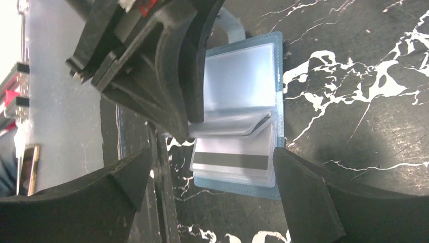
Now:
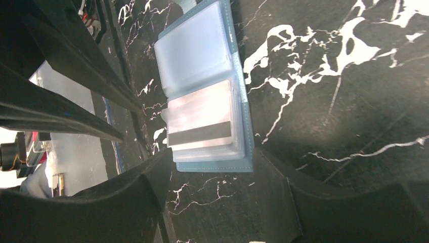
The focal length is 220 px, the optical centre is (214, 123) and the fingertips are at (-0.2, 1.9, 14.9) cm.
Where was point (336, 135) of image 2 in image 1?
[357, 149]
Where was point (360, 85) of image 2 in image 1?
[385, 113]
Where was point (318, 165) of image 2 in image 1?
[337, 171]
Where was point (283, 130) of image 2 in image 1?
[310, 138]
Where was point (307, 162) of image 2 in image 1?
[328, 168]
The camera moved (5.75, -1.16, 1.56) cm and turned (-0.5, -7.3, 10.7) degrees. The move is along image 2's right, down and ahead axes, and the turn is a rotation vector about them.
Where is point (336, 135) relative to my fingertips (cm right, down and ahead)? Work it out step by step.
In image 1: (357, 149)
Lens distortion: small
With the camera's turn undone = (357, 149) rotated by (0.5, 7.3, -10.7) degrees = (403, 117)
Disparity in x = 403 - 336 = 67 px
Pixels from centre = 403 - 214 = 189 px
Depth = (focal length · move right - pixels from centre · move ahead) / disparity = (220 · 5.75 - 189 · 1.56) / 67 = (1265 - 294.84) / 67 = 970.16 / 67 = 14.5 cm
Right of the camera = (x - centre x) · depth / focal length = (336 - 214) · 14.5 / 220 = 8.0 cm
Down from the camera = (y - centre y) · depth / focal length = (135 - 123) · 14.5 / 220 = 0.8 cm
From the fingertips = (right, down, depth) - fingertips = (8.0, 0.8, 14.5) - (-0.2, 1.9, 14.9) = (8.2, -1.1, -0.4) cm
Between the fingers? no
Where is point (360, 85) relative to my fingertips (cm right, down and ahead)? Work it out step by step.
In image 1: (385, 113)
Lens distortion: small
With the camera's turn undone = (385, 113) rotated by (0.5, 7.3, -10.7) degrees = (429, 72)
Disparity in x = 429 - 360 = 69 px
Pixels from centre = 429 - 214 = 215 px
Depth = (focal length · move right - pixels from centre · move ahead) / disparity = (220 · 5.75 - 215 · 1.56) / 69 = (1265 - 335.4) / 69 = 929.6 / 69 = 13.5 cm
Right of the camera = (x - centre x) · depth / focal length = (360 - 214) · 13.5 / 220 = 9.0 cm
Down from the camera = (y - centre y) · depth / focal length = (85 - 123) · 13.5 / 220 = -2.3 cm
From the fingertips = (right, down, depth) - fingertips = (9.0, -2.3, 13.5) - (-0.2, 1.9, 14.9) = (9.2, -4.2, -1.4) cm
Between the fingers? no
